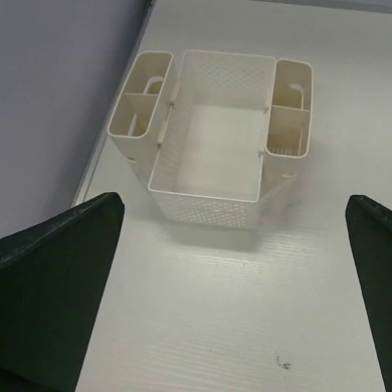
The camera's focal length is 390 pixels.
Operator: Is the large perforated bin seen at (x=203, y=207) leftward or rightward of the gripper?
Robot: left
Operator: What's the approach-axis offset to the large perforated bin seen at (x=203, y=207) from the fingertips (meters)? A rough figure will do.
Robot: ~0.15 m
